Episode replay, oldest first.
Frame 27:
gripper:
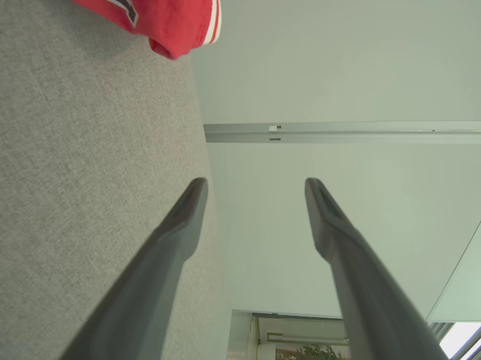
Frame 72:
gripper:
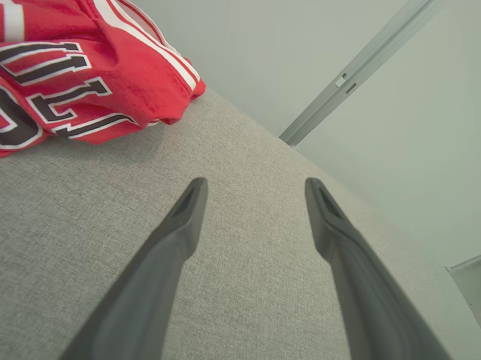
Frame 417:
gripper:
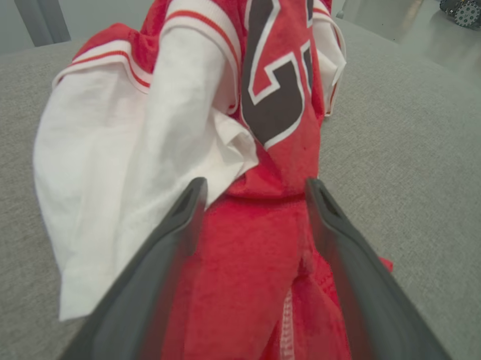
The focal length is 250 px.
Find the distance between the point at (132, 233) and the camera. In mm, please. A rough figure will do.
I'd estimate 88 mm.

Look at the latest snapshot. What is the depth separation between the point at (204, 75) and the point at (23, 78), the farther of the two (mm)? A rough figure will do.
The point at (23, 78) is 103 mm farther back.

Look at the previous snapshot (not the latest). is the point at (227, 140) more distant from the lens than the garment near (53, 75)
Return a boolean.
True

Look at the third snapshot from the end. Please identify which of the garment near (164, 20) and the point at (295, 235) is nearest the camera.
The garment near (164, 20), I think.

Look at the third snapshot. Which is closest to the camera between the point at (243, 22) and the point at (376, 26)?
The point at (243, 22) is the nearer one.

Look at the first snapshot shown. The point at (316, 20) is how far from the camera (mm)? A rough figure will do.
Estimated at 559 mm.

